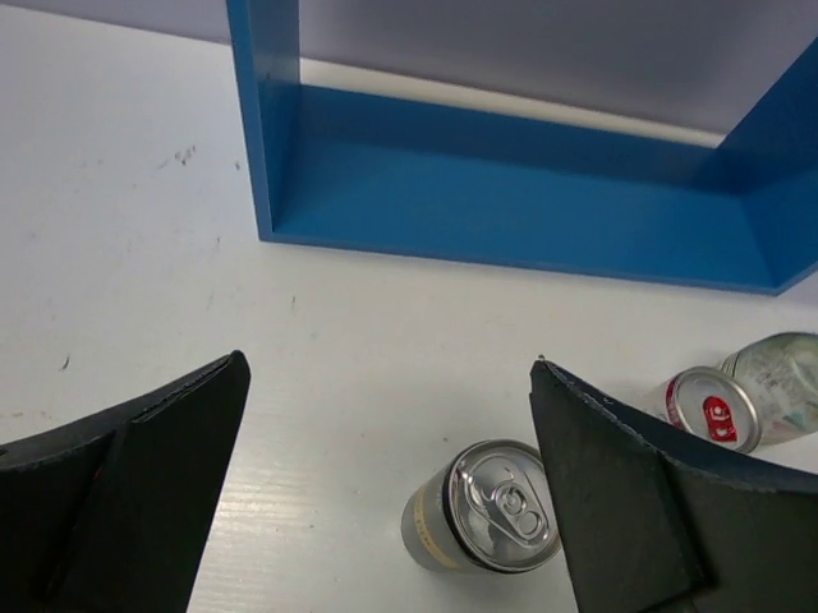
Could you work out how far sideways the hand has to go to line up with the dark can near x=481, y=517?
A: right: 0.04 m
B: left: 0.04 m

A: right: 0.04 m

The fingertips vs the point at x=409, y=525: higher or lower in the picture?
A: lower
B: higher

B: higher

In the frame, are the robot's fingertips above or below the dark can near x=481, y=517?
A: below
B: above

B: above

